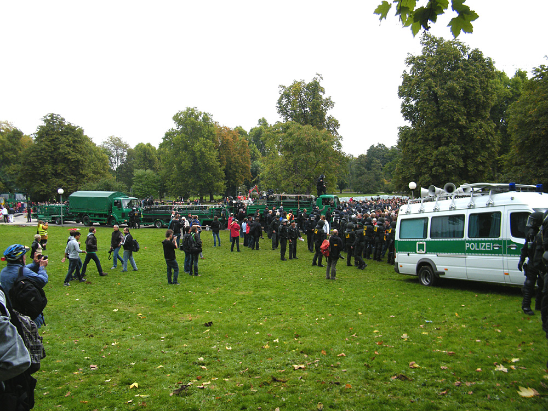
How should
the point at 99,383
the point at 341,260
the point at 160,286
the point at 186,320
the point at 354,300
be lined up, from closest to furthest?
1. the point at 99,383
2. the point at 186,320
3. the point at 354,300
4. the point at 160,286
5. the point at 341,260

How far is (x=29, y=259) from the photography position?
16.2m

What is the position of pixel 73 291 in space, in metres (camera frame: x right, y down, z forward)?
(-5.77, 2.46, 10.75)

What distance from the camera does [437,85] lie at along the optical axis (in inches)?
1208

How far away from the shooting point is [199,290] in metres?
10.9

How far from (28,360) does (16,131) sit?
84.2 metres

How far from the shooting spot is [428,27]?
4.34m

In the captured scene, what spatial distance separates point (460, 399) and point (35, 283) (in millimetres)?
5151

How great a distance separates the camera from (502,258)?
29.8 feet

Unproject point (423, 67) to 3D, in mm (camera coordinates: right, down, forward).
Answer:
(12760, -11776, 31969)

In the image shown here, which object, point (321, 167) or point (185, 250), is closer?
point (185, 250)

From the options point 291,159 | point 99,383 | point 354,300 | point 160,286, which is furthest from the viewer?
point 291,159

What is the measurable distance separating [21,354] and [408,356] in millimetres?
5125

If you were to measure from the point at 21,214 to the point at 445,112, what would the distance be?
53.7 meters

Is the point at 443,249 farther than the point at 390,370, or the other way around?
the point at 443,249

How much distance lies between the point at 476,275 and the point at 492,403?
6176 millimetres

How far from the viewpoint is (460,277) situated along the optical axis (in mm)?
10141

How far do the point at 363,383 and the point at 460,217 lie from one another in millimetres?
6927

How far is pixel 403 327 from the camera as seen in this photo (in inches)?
283

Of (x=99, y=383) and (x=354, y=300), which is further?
(x=354, y=300)

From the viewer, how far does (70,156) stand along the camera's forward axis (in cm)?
5281

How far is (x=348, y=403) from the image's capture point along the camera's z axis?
4.46 m

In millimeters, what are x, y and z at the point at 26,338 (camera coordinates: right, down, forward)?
(-1936, 1040, 2928)
